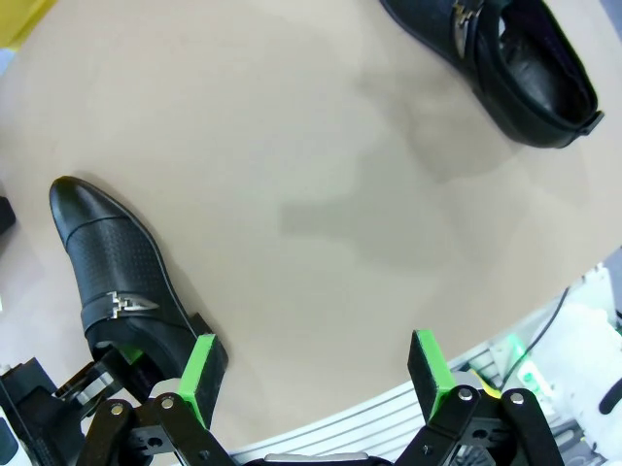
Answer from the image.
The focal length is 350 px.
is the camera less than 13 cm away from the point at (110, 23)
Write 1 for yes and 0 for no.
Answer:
0
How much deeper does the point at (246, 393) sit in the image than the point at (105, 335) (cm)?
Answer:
Estimated 11.1 cm.
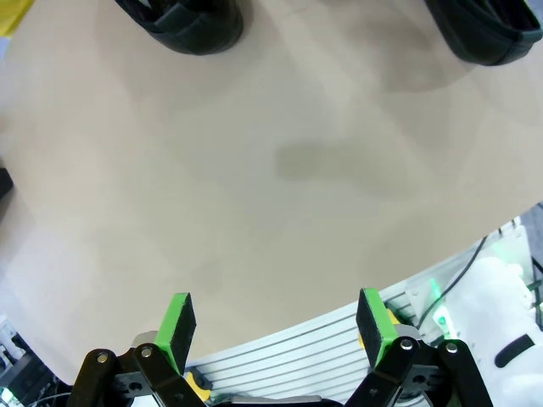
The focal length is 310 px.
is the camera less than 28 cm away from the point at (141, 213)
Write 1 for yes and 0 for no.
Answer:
0
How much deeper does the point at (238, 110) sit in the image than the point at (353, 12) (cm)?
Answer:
Estimated 5.5 cm.
